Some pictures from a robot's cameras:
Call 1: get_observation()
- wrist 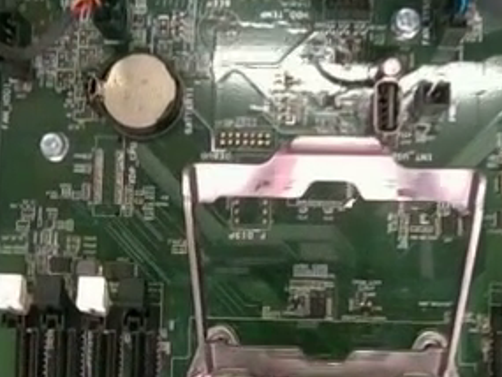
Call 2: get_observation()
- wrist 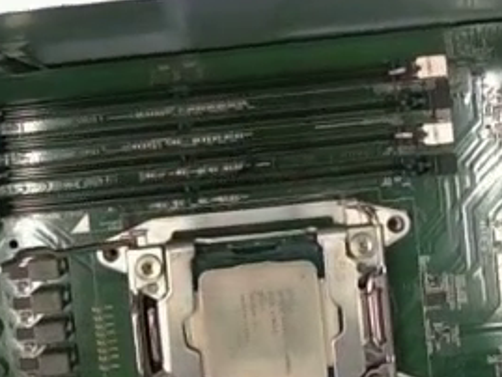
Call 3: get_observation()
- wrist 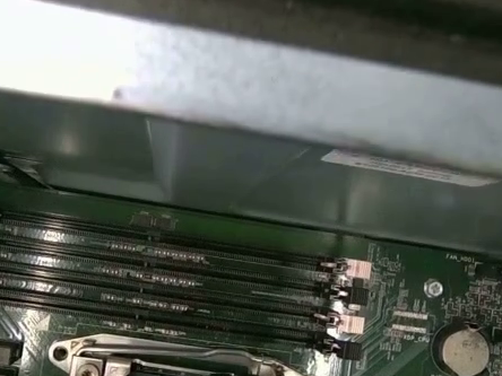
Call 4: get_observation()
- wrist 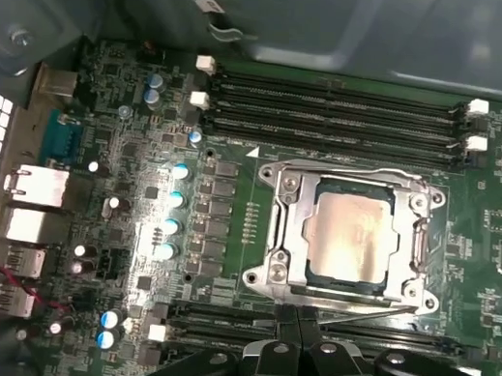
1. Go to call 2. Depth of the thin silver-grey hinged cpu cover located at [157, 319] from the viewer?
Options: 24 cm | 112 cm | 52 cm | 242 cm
24 cm
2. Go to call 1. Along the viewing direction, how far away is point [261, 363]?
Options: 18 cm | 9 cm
18 cm
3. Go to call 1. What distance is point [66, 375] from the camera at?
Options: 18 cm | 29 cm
18 cm
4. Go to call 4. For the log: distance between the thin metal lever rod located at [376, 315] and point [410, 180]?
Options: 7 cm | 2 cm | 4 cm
7 cm
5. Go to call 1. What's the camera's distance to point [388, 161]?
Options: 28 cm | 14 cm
14 cm
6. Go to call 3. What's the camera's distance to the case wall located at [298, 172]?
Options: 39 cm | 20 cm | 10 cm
10 cm
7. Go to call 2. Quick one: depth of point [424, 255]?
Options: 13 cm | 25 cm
25 cm
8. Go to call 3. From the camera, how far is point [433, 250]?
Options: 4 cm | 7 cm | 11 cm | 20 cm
20 cm
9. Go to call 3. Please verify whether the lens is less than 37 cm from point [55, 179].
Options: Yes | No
Yes
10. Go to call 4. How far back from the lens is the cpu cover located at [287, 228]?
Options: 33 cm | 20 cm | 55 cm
20 cm
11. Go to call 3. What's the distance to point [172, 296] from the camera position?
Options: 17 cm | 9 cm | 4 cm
17 cm
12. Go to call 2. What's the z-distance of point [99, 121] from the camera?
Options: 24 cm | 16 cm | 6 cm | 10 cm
24 cm
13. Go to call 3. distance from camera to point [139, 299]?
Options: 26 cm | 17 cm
17 cm
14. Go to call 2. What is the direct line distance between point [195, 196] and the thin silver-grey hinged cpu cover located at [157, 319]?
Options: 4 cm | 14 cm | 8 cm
4 cm
